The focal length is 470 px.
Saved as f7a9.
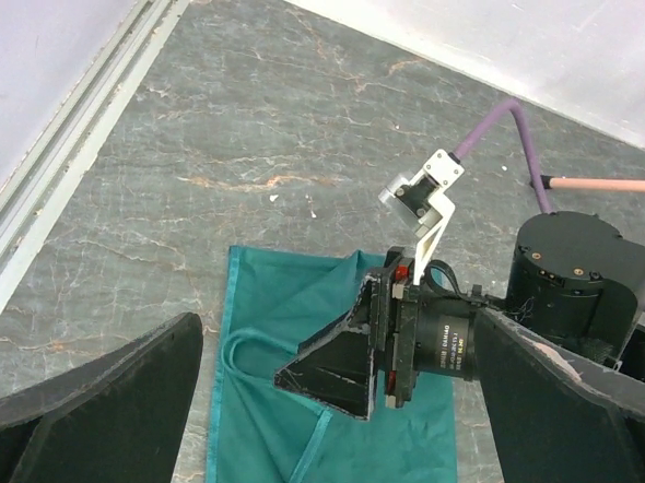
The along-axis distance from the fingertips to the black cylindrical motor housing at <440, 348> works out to 2.8 inches.
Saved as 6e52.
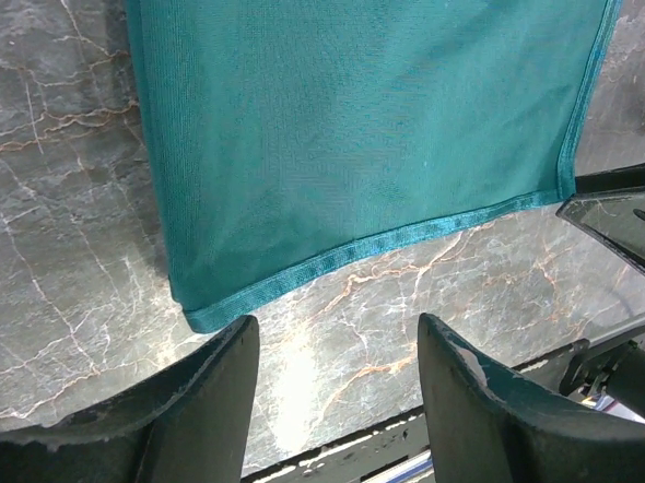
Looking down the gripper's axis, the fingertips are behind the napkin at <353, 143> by 3.0 inches.
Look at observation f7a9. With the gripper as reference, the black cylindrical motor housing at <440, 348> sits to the right.
